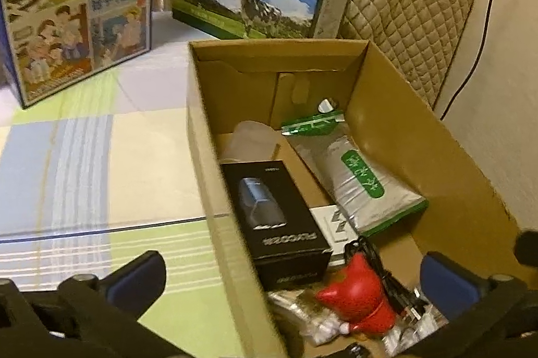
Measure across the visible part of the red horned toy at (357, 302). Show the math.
True size ≈ 4.1 cm
Edge pixels: (340, 316), (381, 285)
Size in pixels = √((381 − 340)² + (316 − 285)²) = 51 px
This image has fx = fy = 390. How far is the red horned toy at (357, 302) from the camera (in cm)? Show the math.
Distance from the camera = focal length × true size ÷ size in pixels = 390 × 4.1 ÷ 51 = 31.4 cm
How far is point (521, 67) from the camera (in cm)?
71.5
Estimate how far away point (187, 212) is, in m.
0.380
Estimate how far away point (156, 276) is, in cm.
12.8
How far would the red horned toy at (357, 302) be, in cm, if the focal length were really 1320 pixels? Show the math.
Distance from the camera = focal length × true size ÷ size in pixels = 1320 × 4.1 ÷ 51 = 106.1 cm
